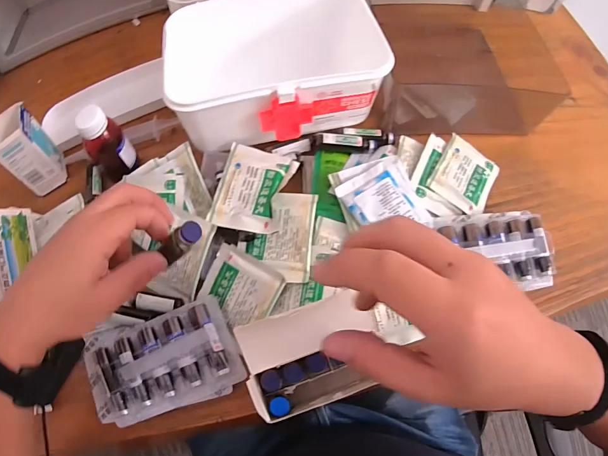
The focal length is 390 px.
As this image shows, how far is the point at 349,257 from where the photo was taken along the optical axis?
0.540 ft

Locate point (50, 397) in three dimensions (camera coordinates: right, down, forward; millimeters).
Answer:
(-210, 128, 244)

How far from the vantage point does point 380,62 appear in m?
0.330

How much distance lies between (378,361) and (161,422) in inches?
10.07

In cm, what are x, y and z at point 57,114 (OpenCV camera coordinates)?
(-32.5, -15.0, 42.0)

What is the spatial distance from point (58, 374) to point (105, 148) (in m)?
0.217

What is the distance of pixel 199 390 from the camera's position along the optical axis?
0.998ft

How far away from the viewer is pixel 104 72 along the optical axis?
0.444 metres

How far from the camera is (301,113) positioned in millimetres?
353

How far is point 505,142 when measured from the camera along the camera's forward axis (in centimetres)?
43.4

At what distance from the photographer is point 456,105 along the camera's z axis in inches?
16.88

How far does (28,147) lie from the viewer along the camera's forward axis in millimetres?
324

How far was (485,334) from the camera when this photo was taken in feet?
0.481

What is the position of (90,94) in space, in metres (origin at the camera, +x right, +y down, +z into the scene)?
(-0.268, -0.166, 0.412)
